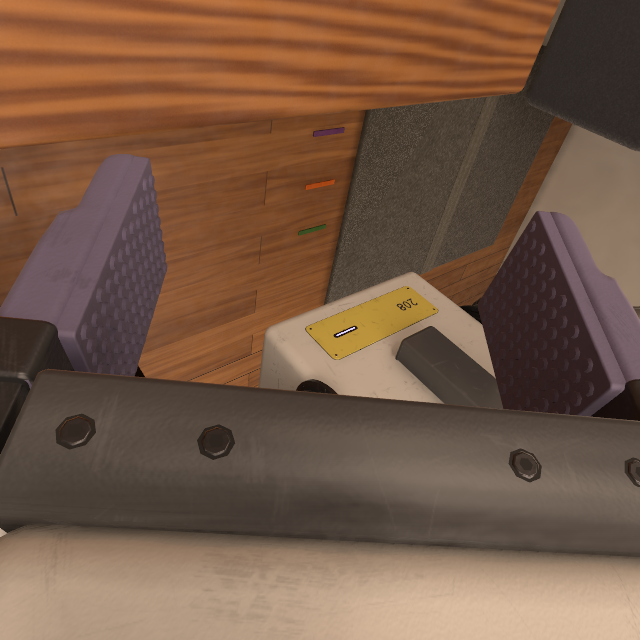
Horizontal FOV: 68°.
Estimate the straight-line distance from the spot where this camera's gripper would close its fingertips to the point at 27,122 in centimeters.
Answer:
40.7

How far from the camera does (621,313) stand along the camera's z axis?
0.099 meters

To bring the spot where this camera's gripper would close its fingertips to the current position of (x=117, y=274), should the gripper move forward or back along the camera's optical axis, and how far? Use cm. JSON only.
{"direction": "back", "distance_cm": 3.5}

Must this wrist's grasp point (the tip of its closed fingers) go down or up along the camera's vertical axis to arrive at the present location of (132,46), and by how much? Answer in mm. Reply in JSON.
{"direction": "up", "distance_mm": 223}

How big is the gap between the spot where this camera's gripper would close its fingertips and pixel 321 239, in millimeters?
1904

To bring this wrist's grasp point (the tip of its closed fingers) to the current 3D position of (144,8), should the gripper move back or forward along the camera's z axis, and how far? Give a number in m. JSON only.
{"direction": "forward", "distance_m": 0.280}

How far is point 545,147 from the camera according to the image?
2757mm

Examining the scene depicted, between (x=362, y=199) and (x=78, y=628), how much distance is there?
200.1cm

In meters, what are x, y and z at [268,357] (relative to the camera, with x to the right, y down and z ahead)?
(-0.070, 0.051, 0.647)

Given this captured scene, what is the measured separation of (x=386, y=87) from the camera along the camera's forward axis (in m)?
0.639

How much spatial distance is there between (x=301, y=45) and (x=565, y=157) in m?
2.881

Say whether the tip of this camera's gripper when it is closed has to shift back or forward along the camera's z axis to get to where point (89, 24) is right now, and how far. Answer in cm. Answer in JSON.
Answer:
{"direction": "forward", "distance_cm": 26.3}

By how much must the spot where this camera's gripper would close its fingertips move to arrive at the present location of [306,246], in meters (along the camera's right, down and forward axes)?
(-0.061, -0.285, 1.844)

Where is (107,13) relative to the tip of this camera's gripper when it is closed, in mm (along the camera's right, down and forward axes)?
(-183, -235, 266)

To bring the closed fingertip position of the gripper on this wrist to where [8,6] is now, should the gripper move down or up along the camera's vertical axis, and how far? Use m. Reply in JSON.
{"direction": "up", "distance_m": 0.214}

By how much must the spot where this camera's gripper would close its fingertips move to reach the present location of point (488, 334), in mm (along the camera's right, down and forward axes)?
(44, 26, 8)

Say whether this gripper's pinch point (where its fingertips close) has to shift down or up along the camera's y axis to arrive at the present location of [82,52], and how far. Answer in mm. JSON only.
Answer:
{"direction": "up", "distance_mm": 206}

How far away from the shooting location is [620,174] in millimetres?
2674

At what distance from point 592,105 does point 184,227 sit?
154.4 centimetres

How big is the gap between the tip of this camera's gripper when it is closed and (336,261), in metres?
2.011
